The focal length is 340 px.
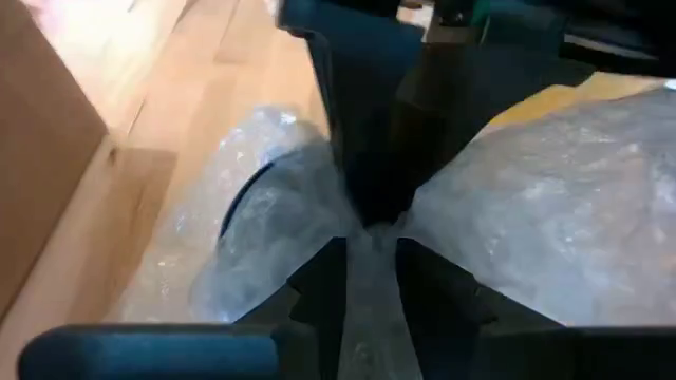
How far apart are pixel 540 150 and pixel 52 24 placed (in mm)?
393

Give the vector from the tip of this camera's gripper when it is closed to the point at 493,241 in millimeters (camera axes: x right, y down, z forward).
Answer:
(68, 5, 65)

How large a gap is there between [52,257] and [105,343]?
0.695 feet

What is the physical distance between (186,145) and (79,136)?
61mm

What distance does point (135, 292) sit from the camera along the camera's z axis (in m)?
0.189

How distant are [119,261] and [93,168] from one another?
7.1 centimetres

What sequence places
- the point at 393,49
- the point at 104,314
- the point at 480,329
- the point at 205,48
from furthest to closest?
the point at 205,48 → the point at 104,314 → the point at 393,49 → the point at 480,329

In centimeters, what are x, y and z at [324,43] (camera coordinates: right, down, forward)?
(-0.4, -3.8, 8.7)

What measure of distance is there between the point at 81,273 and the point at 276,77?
0.644ft

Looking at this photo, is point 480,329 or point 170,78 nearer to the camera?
point 480,329

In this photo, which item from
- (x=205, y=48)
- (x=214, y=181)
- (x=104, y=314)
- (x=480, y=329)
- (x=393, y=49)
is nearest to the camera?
(x=480, y=329)

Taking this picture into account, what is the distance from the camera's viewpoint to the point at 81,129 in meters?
0.206

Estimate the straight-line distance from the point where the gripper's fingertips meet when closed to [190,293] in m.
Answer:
0.131

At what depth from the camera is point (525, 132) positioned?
211 millimetres

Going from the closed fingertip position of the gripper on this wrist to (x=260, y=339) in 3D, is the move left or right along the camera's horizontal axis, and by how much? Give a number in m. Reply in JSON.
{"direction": "left", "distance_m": 0.018}

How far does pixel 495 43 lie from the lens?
89 mm

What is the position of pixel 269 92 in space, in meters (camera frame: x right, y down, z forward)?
(-0.058, -0.083, 0.279)

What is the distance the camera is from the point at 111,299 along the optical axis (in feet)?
0.609

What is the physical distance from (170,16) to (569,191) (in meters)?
0.352

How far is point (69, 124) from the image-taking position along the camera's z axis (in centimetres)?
19.4

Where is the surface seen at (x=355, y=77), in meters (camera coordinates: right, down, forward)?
(0.004, -0.032, 0.094)

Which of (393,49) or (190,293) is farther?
(190,293)

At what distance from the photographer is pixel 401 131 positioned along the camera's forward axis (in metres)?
0.109

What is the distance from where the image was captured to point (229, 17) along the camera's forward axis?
32.1 centimetres

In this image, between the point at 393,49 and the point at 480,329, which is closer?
the point at 480,329

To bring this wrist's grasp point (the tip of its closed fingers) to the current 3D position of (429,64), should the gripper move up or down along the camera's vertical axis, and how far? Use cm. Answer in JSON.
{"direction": "up", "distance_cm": 5.5}

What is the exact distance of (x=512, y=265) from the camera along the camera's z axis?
0.570ft
